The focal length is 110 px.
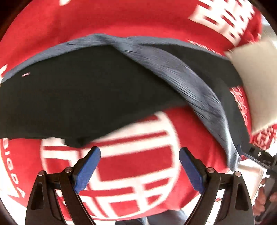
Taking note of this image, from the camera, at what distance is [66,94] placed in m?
0.140

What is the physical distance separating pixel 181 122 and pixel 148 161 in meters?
0.093

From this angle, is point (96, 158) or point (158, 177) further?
point (158, 177)

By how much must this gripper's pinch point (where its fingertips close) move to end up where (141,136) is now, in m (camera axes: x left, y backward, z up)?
(-0.004, -0.040, 0.005)

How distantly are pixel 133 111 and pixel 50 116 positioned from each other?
138mm

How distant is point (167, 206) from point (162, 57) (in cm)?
28.4

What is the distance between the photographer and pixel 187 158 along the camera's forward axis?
0.285 feet

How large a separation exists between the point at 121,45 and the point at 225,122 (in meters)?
0.242

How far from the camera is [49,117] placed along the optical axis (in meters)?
0.130

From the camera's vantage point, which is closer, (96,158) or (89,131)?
(96,158)

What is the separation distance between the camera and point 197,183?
63 millimetres

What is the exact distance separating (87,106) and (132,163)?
0.113 m

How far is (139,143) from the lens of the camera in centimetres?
16.8

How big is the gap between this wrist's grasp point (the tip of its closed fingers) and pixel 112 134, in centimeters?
5.4

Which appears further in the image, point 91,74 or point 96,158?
point 91,74

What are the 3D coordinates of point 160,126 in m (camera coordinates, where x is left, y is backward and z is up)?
(-0.037, -0.181, -0.014)

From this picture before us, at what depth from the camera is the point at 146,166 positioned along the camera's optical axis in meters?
0.164

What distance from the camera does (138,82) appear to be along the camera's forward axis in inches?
6.30

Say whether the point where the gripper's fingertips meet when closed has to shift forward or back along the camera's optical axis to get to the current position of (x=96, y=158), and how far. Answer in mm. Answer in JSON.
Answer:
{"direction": "back", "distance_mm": 31}

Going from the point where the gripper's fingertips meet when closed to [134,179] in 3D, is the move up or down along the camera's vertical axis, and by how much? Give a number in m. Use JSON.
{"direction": "down", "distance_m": 0.068}

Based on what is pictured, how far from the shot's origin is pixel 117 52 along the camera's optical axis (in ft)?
0.546

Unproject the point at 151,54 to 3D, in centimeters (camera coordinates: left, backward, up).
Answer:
(-2.0, -16.0, 11.0)

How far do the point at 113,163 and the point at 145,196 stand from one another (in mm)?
87

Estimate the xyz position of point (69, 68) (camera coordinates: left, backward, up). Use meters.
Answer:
(0.126, -0.147, 0.090)

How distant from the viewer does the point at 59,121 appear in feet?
0.435
